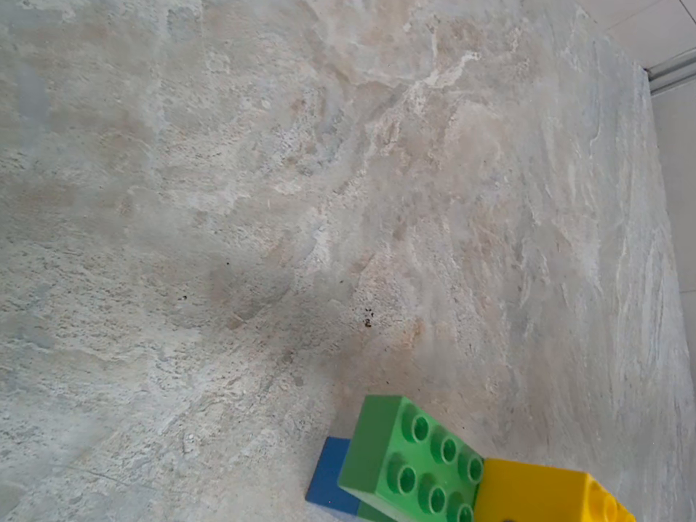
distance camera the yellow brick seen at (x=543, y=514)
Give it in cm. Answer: 16.3 centimetres
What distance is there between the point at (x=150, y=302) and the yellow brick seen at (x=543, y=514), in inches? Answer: 6.5 inches
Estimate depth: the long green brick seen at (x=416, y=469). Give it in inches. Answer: 6.3 inches
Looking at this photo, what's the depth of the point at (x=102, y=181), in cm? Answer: 19.9 centimetres
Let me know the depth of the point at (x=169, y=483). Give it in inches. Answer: 7.7 inches
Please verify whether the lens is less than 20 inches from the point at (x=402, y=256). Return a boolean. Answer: True
